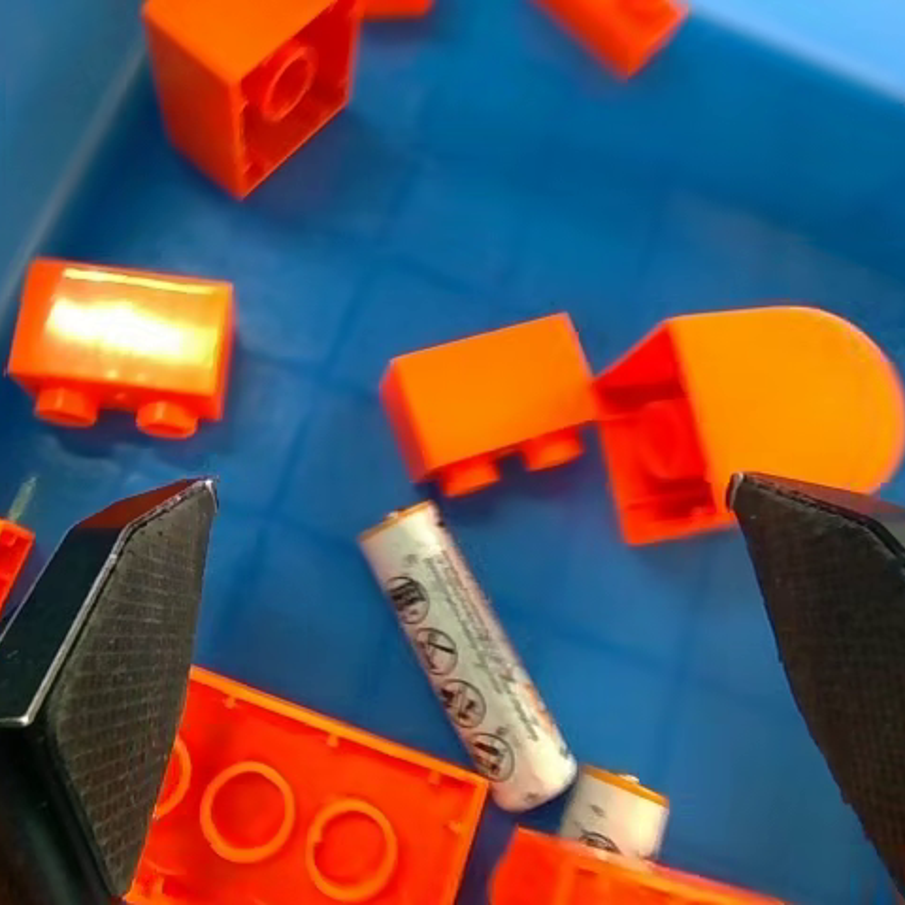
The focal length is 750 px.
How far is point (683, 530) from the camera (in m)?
0.13
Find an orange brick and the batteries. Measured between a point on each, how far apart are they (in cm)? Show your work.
Orange brick: pixel (295, 811), depth ≈ 10.8 cm
Batteries: pixel (468, 653), depth ≈ 12.0 cm
Offset in the image plane ≈ 3.4 cm
Depth offset = 12.0 − 10.8 = 1.2 cm
Total distance = √(offset in the image plane² + depth offset²) = √(3.4² + 1.2²) = 3.6 cm
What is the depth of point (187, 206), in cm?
14.5
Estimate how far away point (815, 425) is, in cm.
11.2
